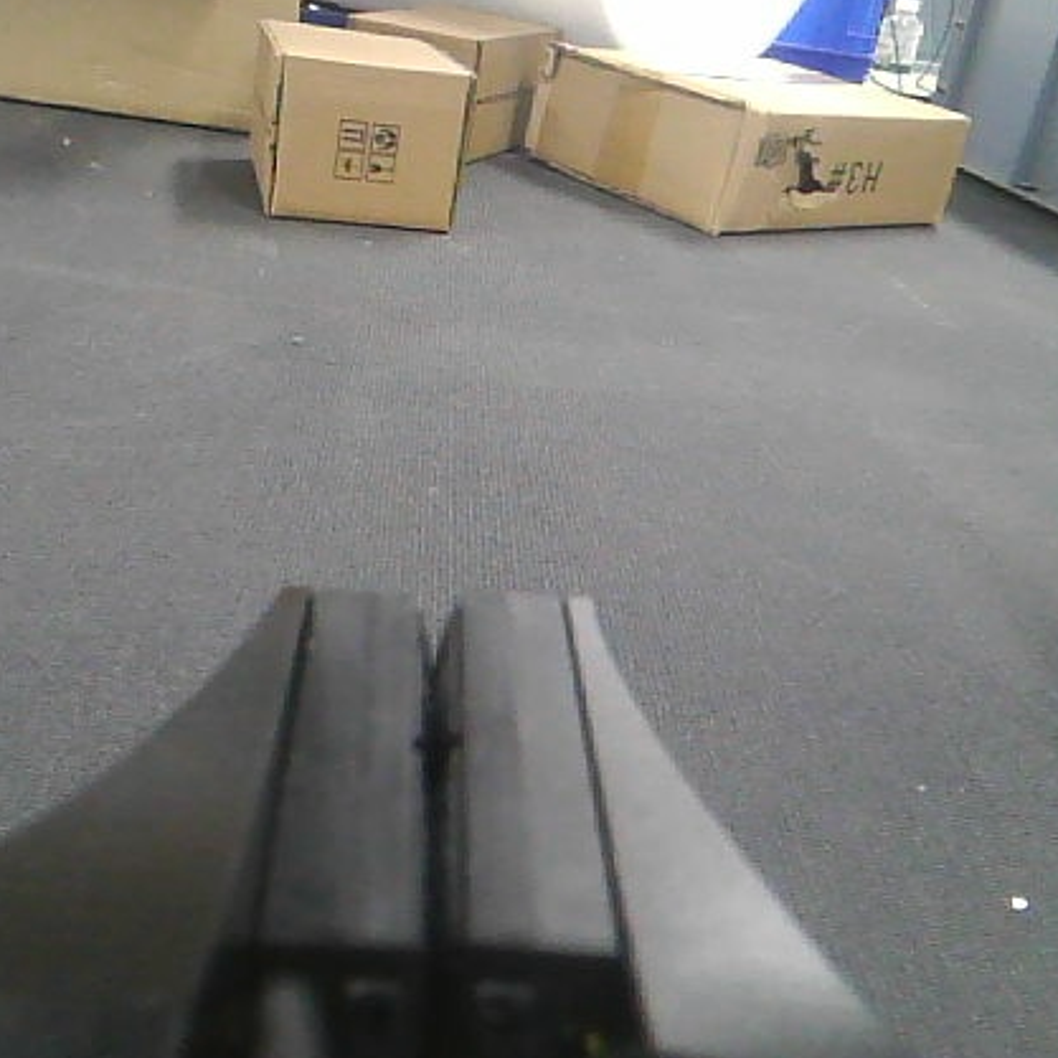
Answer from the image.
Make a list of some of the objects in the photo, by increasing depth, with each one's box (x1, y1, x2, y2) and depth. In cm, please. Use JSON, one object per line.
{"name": "small cardboard box", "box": [251, 20, 474, 231], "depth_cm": 73.5}
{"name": "small cardboard box", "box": [528, 46, 969, 233], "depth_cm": 87.0}
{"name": "small cardboard box", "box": [350, 5, 558, 162], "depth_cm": 96.4}

